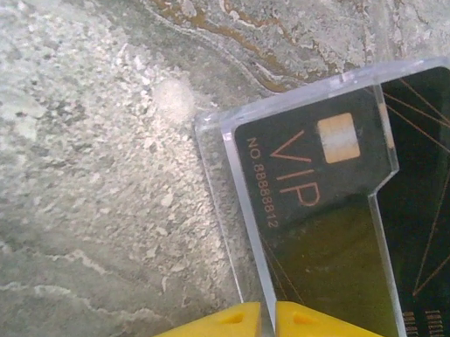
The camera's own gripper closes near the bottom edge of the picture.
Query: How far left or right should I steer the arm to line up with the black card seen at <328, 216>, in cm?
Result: right: 1.6 centimeters
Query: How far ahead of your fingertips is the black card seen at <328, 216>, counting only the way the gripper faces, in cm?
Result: 1.2 centimeters
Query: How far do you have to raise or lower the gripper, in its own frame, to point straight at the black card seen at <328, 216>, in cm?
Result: up: 2.5 centimeters
